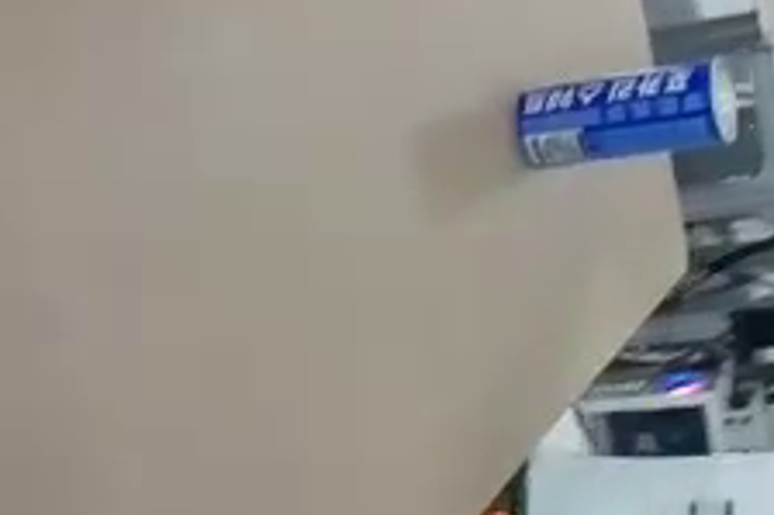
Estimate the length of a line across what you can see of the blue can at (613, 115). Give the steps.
Physical span ≈ 14.0 cm
Edges: (520, 127), (743, 99)
Apparent span = √((743 - 520)² + (127 - 99)²) = 225 px
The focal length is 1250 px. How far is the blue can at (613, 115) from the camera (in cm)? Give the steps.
Depth = focal length × physical span / apparent span = 1250 × 14.0 / 225 = 77.8 cm
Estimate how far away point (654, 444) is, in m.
3.031
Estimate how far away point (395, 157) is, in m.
0.630
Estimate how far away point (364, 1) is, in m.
0.610
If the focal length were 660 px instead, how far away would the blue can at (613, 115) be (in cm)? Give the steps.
Depth = focal length × physical span / apparent span = 660 × 14.0 / 225 = 41.1 cm
